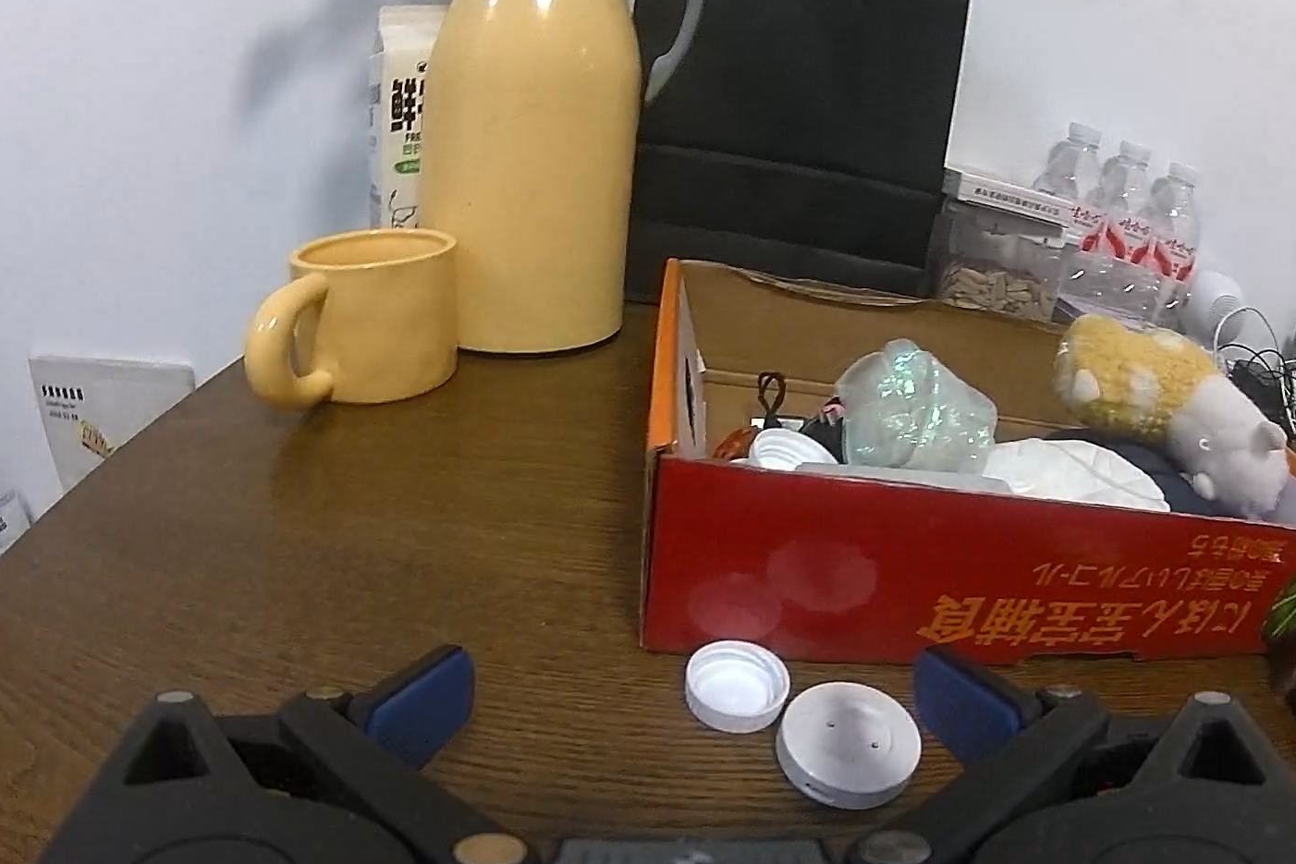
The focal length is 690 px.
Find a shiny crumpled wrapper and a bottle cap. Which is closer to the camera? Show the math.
Shiny crumpled wrapper: at (917, 409), depth ≈ 25.1 cm
Bottle cap: at (737, 684), depth ≈ 19.0 cm
Comparison: 19.0 < 25.1
Answer: bottle cap
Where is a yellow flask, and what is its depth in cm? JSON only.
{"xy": [533, 141], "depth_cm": 34.7}
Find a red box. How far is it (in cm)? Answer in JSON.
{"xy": [977, 576], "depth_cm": 19.1}
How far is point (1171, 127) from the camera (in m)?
0.51
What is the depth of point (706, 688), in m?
0.19
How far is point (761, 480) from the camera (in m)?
0.17
